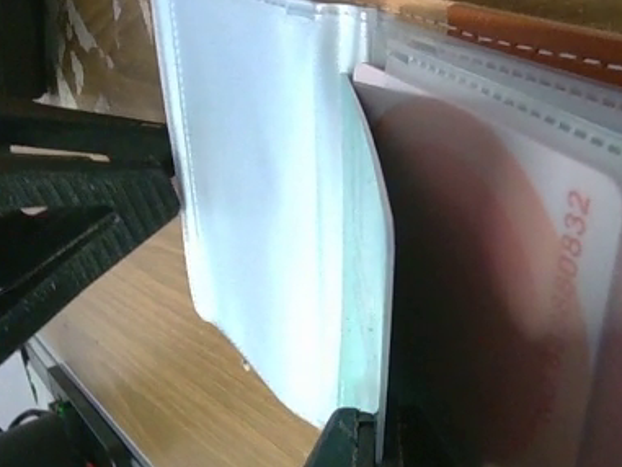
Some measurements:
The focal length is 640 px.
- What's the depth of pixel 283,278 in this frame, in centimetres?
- 13.5 cm
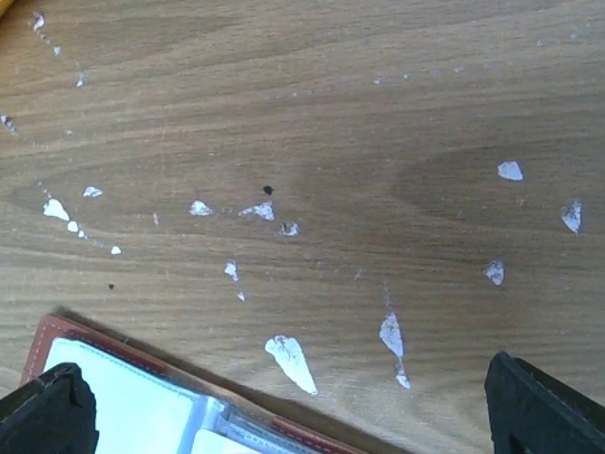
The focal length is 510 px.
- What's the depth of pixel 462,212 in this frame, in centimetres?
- 15.8 cm
